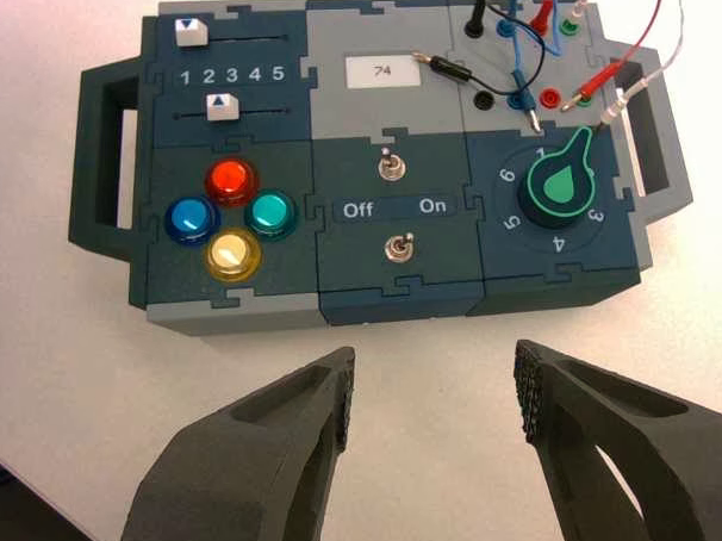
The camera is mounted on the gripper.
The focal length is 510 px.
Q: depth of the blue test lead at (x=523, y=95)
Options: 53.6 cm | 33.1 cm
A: 33.1 cm
